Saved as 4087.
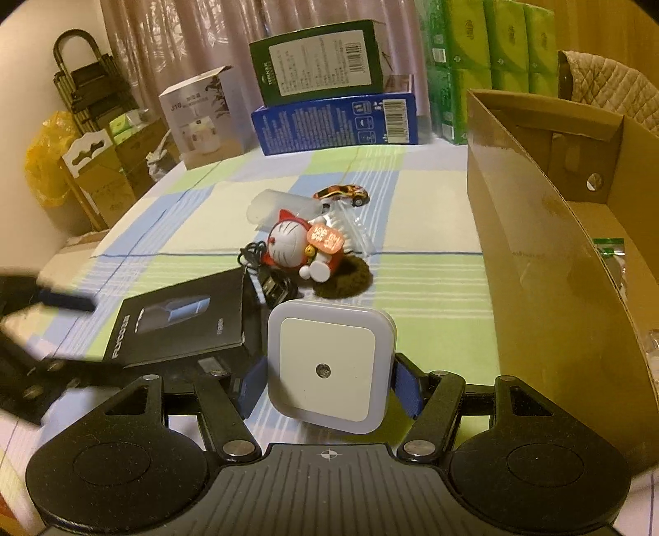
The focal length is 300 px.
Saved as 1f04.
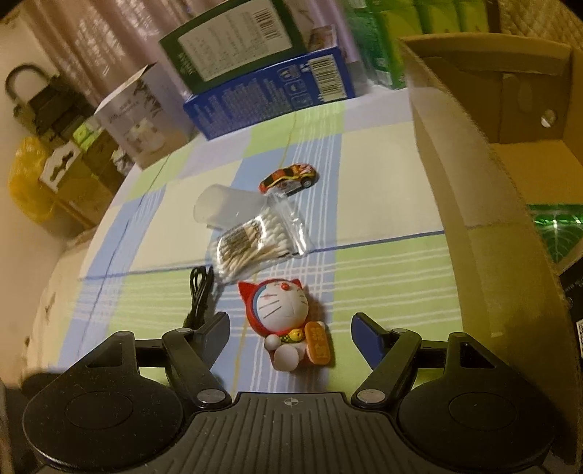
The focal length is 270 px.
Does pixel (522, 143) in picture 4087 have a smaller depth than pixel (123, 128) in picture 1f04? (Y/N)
Y

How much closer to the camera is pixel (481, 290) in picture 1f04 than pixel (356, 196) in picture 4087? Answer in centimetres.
23.5

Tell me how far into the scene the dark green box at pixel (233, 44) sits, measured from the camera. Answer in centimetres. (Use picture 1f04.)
30.4

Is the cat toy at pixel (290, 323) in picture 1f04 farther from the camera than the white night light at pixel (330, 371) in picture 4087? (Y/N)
Y

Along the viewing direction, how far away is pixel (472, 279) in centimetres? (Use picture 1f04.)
12.2

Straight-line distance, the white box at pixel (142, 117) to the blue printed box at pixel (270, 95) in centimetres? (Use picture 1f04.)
26.0

